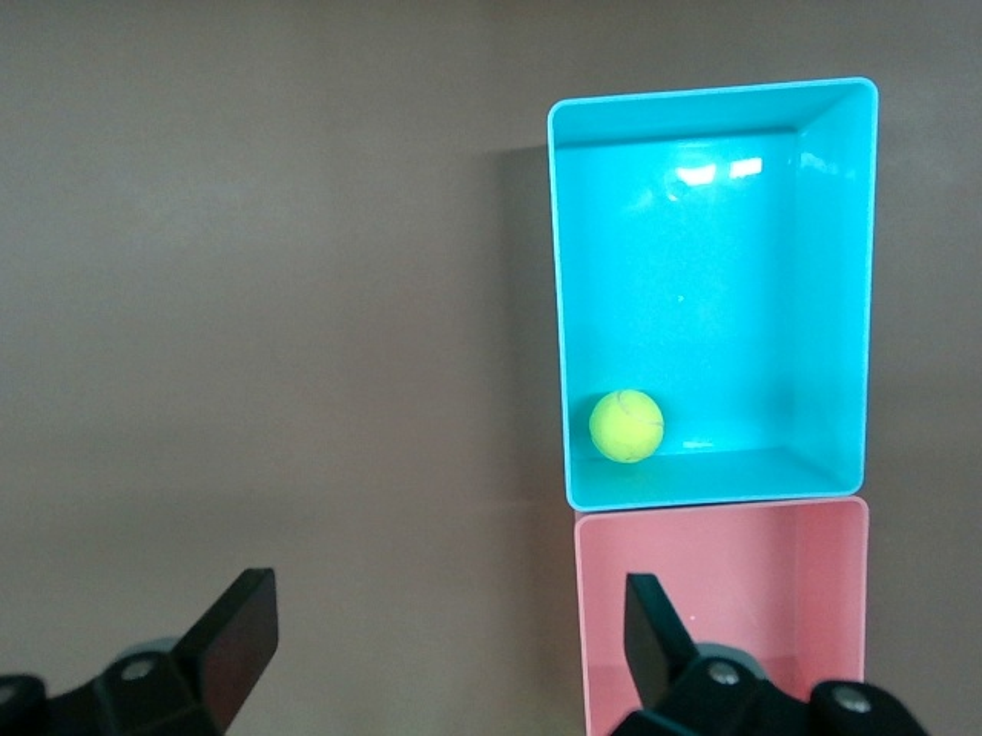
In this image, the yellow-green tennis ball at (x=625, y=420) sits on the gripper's right.
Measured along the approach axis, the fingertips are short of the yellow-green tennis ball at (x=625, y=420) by 352 millimetres.
